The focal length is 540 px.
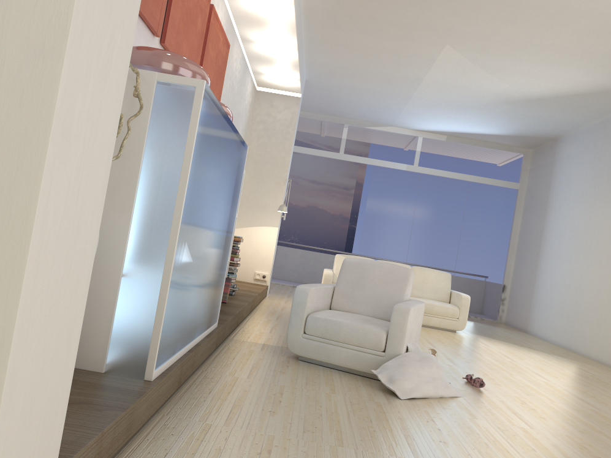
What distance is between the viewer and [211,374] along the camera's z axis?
3.37 metres

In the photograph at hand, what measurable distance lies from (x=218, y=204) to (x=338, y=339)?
1459 mm

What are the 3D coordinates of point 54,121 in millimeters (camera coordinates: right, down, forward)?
(-535, -229, 1156)

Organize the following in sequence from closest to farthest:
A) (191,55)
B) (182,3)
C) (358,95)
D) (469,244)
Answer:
(182,3), (191,55), (358,95), (469,244)

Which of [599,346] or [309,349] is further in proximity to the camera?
[599,346]

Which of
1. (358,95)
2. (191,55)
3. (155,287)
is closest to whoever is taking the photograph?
(155,287)

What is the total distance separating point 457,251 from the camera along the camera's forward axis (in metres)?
11.1

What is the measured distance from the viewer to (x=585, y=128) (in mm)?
8891

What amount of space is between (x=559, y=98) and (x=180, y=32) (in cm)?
591

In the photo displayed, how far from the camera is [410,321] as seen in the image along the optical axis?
3980 millimetres

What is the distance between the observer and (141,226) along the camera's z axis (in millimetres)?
2483

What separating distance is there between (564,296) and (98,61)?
8.78 metres

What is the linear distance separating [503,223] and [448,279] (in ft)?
10.6

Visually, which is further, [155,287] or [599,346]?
[599,346]

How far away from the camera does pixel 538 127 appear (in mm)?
9443

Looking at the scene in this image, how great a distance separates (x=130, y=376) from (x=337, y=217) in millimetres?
15540

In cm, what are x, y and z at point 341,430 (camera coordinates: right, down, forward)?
(18, 101, 273)

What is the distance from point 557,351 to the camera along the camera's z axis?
7779mm

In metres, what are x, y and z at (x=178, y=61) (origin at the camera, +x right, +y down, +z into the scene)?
(-0.63, -0.83, 2.70)

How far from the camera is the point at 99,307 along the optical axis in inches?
97.1

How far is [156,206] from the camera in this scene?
2484 mm

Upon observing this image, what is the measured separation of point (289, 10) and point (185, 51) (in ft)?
5.59
